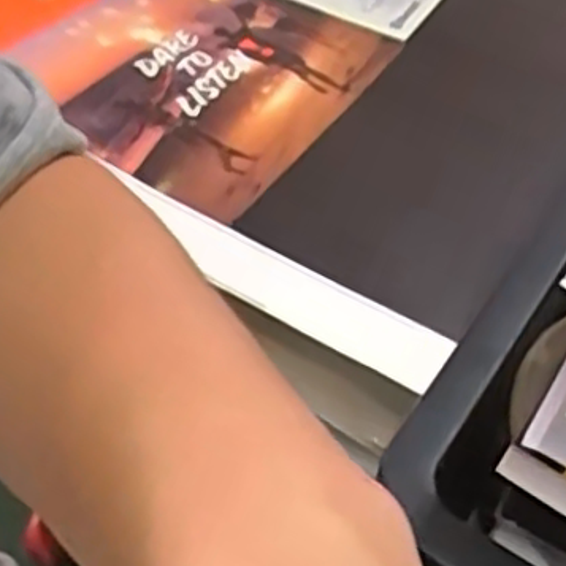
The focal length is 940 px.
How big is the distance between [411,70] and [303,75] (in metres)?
0.074

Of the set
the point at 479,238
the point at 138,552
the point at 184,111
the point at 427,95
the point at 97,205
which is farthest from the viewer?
the point at 427,95

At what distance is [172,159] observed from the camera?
1.631 feet

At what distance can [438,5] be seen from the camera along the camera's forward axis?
0.585 metres

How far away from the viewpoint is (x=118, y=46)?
0.554 metres

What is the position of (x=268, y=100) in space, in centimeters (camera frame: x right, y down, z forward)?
(-0.8, -10.4, 53.3)

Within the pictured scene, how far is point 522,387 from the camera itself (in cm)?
30.8

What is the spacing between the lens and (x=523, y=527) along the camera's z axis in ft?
0.891

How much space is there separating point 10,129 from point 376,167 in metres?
0.277

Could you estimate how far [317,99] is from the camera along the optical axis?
0.542 metres

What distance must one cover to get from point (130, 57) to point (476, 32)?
0.679 ft

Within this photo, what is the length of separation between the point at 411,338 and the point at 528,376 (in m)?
0.128

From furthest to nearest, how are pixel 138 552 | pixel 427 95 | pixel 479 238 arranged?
pixel 427 95 → pixel 479 238 → pixel 138 552

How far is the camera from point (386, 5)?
1.953ft

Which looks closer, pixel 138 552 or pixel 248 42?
pixel 138 552

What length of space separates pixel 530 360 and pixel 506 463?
64 millimetres

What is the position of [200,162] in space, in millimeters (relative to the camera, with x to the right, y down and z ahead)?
(-43, -63, 492)

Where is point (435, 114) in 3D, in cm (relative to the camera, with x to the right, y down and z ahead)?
(9.2, -10.1, 56.1)

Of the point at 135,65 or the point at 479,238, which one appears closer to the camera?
the point at 479,238

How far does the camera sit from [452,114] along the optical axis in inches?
21.71

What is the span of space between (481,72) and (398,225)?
0.123 meters

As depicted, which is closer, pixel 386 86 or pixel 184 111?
pixel 184 111

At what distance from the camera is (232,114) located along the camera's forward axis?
519 millimetres
